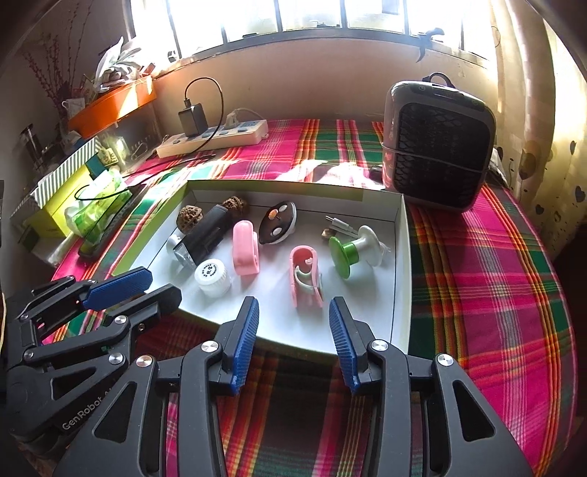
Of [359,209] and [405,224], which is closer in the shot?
[405,224]

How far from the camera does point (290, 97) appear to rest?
438 millimetres

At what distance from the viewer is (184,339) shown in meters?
0.15

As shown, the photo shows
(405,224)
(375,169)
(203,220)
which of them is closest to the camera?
(405,224)

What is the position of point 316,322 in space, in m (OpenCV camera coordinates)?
(0.017, 0.054, 0.154)

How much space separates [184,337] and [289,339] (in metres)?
0.08

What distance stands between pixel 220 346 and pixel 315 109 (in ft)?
1.70

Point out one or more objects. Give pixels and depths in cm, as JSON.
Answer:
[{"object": "glossy pink clip", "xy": [306, 281], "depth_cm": 16.5}]

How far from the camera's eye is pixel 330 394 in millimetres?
120

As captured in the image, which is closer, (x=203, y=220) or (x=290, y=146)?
(x=203, y=220)

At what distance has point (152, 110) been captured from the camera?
457 mm

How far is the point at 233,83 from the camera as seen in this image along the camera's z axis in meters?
0.43

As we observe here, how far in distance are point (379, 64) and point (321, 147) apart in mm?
265

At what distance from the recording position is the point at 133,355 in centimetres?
7.6

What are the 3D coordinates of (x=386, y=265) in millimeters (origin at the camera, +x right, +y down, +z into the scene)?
(78, 16, 176)

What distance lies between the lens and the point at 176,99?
1.512 feet

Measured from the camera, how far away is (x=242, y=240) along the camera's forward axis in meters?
0.18

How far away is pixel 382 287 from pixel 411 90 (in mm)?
173
